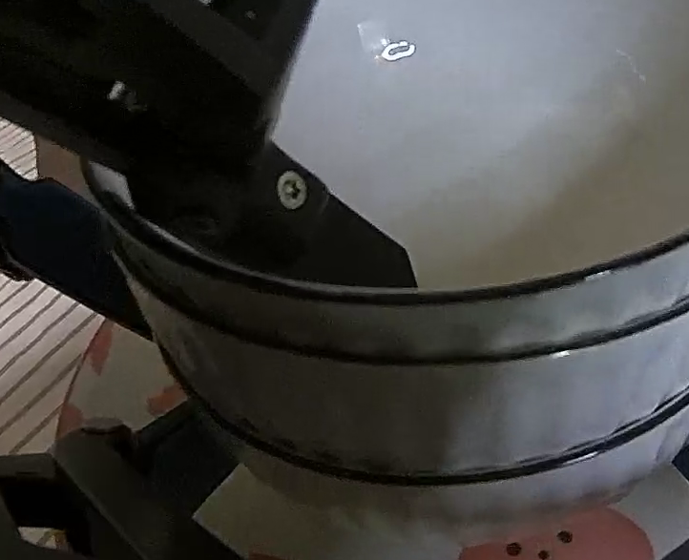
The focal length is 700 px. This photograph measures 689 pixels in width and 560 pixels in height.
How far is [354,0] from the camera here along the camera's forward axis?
0.436 feet

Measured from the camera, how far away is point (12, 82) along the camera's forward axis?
0.068 meters

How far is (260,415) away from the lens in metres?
0.084

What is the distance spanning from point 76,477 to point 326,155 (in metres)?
0.082

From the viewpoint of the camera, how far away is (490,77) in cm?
13.5

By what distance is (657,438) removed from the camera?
83 millimetres

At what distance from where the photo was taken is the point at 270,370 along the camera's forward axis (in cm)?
7.6

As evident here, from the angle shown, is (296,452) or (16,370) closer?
(296,452)

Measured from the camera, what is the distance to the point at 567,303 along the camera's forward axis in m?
0.064

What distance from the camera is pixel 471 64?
0.135m

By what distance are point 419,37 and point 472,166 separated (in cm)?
2.8

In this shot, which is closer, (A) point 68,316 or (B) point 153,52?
(B) point 153,52

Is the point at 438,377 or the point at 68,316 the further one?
the point at 68,316

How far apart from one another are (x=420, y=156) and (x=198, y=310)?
75 mm

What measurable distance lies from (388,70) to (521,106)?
0.028 meters

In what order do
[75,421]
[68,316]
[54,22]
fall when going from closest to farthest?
[54,22] → [75,421] → [68,316]

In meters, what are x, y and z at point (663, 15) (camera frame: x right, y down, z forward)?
(0.056, -0.047, 0.111)

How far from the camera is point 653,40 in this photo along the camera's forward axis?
114 millimetres

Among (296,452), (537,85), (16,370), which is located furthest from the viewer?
(16,370)

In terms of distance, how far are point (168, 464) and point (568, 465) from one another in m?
0.059

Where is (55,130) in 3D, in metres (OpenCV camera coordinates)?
(-0.032, -0.016, 0.073)

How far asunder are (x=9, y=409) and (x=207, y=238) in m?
0.183

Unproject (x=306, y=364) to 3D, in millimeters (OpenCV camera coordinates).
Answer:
(-4, 9, 73)
